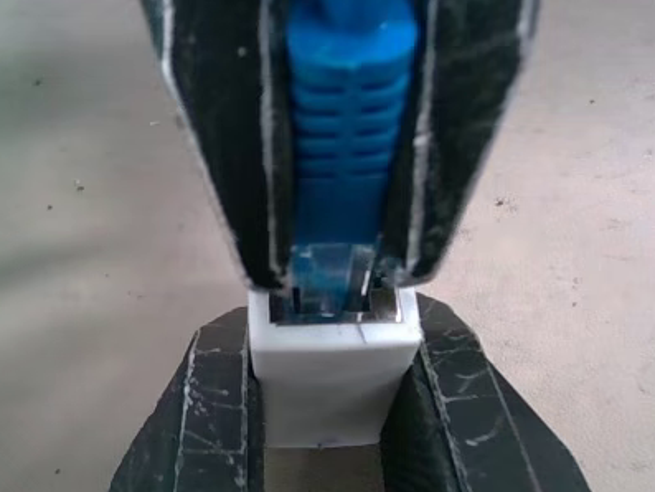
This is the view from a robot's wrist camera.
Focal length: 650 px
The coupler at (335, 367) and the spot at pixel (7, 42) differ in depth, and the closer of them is the coupler at (335, 367).
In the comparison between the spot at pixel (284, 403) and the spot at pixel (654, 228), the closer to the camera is the spot at pixel (284, 403).
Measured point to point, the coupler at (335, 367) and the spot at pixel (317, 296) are 1.0cm apart.
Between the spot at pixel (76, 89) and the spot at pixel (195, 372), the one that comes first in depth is the spot at pixel (195, 372).
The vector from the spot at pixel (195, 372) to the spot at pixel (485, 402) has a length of 3.2cm.
